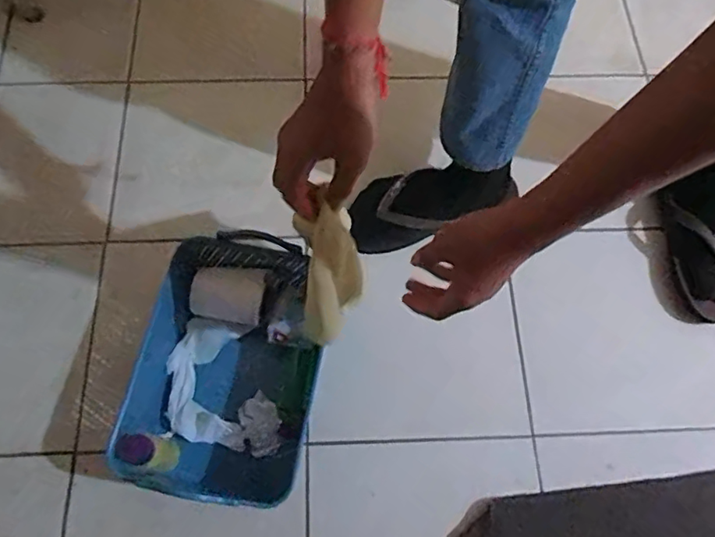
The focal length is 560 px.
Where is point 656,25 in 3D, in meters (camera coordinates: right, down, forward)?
(0.653, -0.530, 1.212)

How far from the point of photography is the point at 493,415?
0.76 meters

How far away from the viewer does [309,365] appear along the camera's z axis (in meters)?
0.75

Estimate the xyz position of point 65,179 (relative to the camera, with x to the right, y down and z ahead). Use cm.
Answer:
(-51.3, -15.7, 97.6)

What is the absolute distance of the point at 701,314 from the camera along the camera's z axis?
784mm

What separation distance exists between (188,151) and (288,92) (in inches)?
7.61

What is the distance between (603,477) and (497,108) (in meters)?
0.49

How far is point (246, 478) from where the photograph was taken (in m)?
0.68

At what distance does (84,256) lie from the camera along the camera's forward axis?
83.0 centimetres

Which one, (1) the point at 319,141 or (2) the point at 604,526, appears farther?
(2) the point at 604,526

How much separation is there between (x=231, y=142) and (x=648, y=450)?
0.76 metres

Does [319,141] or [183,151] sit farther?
[183,151]

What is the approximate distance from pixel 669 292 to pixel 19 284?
949mm

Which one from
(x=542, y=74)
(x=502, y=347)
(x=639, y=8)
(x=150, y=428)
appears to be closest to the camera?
(x=542, y=74)

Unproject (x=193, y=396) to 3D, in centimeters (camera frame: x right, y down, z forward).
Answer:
(-21.2, 16.5, 72.0)

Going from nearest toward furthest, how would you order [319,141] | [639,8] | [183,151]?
[319,141], [183,151], [639,8]

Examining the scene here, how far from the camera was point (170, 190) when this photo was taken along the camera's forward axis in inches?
33.51

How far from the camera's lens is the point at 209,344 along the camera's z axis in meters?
0.75

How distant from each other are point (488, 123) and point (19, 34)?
0.85 meters

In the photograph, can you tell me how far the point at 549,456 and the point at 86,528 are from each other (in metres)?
0.59

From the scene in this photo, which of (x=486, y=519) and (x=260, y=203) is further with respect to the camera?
(x=260, y=203)

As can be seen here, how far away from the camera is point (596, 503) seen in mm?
706

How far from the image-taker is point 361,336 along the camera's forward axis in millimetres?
782
